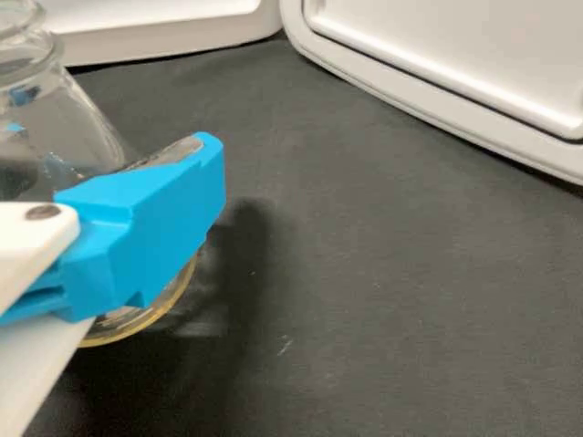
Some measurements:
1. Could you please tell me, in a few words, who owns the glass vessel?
Sorry, the photo can't tell me.
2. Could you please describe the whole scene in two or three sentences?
A gripper with a bright blue finger and white parts reaches in from the left, in front of a clear glass vessel with a narrow neck and sloping sides. They are above a dark, flat surface with a few pale marks on it. Two pale, tray-like objects with raised rims sit along the top of the view.
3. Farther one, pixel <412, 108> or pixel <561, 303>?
The farther one is pixel <412, 108>.
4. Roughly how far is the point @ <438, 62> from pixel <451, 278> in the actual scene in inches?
Straight line: 5.3 inches.
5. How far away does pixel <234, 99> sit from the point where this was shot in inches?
11.2 inches.
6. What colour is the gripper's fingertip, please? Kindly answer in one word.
Blue
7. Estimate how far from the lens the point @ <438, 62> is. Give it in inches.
Looks like 9.5 inches.
